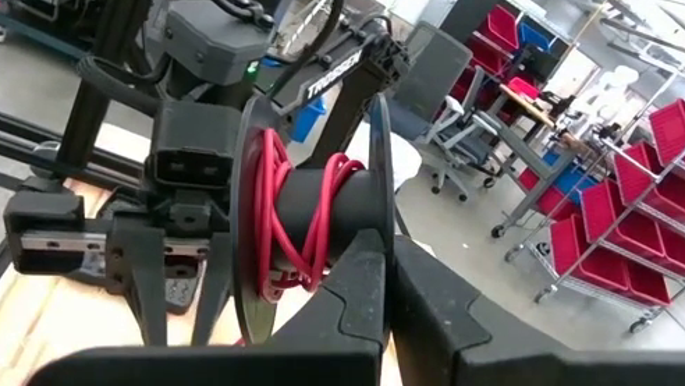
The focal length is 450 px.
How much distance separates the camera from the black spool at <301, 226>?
Depth: 0.4 ft.
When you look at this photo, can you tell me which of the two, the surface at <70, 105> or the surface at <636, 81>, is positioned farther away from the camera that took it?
The surface at <636, 81> is the farther one.
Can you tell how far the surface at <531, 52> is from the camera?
It's about 15.2 ft away.
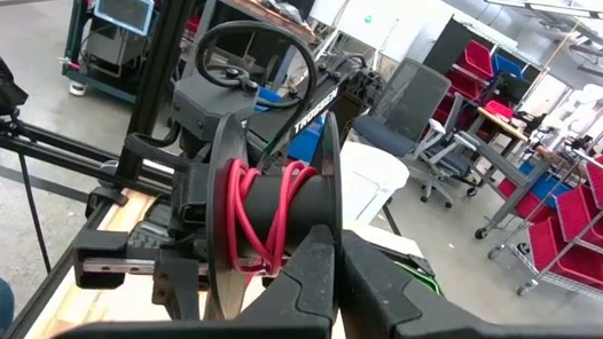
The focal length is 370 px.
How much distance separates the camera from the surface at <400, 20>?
Depth: 15.7 ft.
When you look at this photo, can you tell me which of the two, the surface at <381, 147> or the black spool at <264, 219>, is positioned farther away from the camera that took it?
The surface at <381, 147> is the farther one.
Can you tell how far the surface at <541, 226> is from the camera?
It's about 9.9 ft away.
